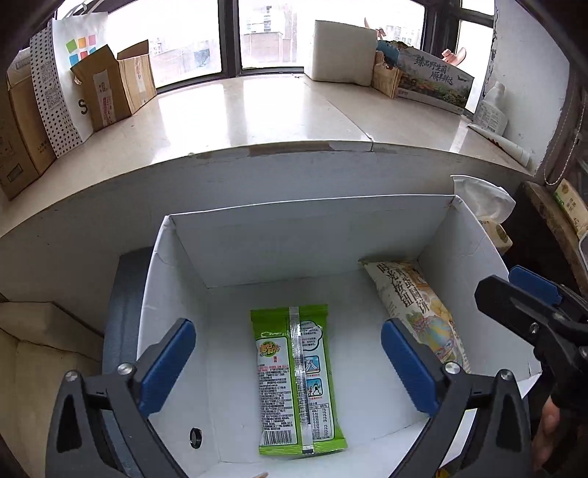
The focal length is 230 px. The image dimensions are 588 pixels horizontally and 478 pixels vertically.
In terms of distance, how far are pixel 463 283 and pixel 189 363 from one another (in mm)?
284

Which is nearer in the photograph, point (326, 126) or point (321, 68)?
point (326, 126)

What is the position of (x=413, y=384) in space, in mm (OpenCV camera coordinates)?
(49, 52, 70)

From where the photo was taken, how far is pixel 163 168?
203mm

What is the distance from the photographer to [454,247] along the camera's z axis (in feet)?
0.674

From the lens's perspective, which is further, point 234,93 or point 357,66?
point 357,66

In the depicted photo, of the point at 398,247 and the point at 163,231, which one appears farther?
the point at 398,247

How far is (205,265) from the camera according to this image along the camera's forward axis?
0.706ft

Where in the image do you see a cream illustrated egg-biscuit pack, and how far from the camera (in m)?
(415, 304), 0.196 m

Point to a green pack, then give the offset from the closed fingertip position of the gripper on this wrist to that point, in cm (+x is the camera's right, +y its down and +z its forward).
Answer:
(297,379), offset (0.7, 7.6, 4.9)

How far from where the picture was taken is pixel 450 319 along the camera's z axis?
0.178m

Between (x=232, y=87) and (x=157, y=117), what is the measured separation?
0.203 m

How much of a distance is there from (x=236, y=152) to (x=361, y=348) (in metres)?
0.242

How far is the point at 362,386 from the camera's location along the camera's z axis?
0.189 meters

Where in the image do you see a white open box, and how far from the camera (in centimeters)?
(312, 235), 20.3 centimeters

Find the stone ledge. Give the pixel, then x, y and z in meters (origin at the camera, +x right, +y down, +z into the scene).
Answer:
(257, 117), at (-0.045, -0.188, 0.265)

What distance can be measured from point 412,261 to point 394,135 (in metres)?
0.170

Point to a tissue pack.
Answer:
[484, 206]

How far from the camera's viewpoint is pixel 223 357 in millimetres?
207

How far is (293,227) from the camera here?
0.191 m

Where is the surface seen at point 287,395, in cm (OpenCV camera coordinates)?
(-0.2, 12.3, 17.1)

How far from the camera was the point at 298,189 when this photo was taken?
26.2 centimetres
